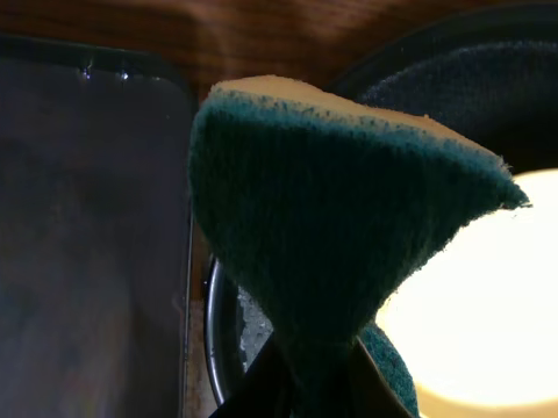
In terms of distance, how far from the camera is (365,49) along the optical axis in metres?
0.197

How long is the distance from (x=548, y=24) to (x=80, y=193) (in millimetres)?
261

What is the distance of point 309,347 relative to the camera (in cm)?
7.2

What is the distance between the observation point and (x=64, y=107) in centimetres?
19.7

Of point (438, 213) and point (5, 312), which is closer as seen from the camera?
point (438, 213)

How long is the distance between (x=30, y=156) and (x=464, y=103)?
23.1 centimetres

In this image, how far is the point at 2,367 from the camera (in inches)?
9.09

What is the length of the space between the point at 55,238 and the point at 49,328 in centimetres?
5.5

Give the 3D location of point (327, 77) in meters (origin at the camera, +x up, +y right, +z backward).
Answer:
(0.070, 0.026, -0.200)

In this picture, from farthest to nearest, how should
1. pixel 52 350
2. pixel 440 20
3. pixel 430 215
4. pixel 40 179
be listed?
pixel 52 350 → pixel 40 179 → pixel 440 20 → pixel 430 215

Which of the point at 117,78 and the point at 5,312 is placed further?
the point at 5,312

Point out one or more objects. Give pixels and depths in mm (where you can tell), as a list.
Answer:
- plate (531,314)
- sponge (334,221): 67 mm

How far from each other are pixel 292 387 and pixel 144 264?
166 millimetres

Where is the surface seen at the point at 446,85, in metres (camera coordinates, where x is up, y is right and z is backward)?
(0.067, 0.091, -0.197)

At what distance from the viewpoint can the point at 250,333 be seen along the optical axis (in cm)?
22.7

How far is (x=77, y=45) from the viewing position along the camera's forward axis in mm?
190

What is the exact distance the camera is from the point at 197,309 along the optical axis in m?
0.228

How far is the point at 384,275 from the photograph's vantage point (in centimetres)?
7.0
